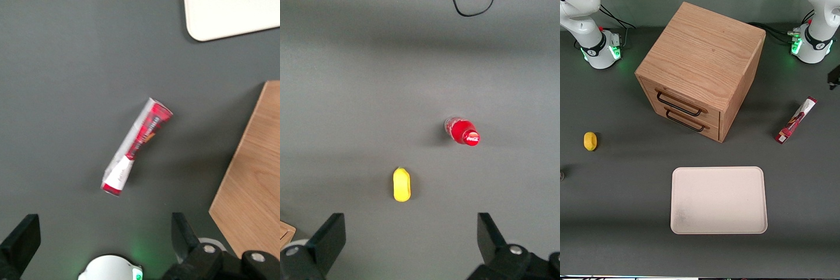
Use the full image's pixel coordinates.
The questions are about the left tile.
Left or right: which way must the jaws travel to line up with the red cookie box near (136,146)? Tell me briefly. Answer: Right.
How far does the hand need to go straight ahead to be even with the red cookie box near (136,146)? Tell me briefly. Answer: 28 cm or so.
